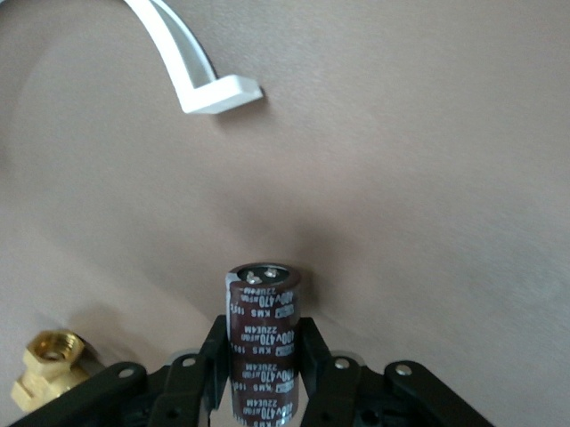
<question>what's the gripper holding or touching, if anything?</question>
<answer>it looks to be holding a dark brown cylindrical capacitor with white printing between its black fingers.</answer>
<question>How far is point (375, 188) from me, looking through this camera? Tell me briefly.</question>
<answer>Estimated at 0.148 m.</answer>
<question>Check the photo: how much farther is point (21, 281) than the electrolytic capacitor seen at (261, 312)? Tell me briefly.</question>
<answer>Point (21, 281) is farther by 0.069 m.</answer>
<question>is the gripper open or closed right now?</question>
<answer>partly open, closed around an object</answer>
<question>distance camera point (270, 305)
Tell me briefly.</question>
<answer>Around 0.124 m.</answer>
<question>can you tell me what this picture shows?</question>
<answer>a black gripper has a brown capacitor between its fingers over a plain beige surface, with a brass fitting at the lower left and part of a curved white plastic piece at the top.</answer>
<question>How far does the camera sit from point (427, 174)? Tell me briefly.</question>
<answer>Looks like 0.143 m.</answer>
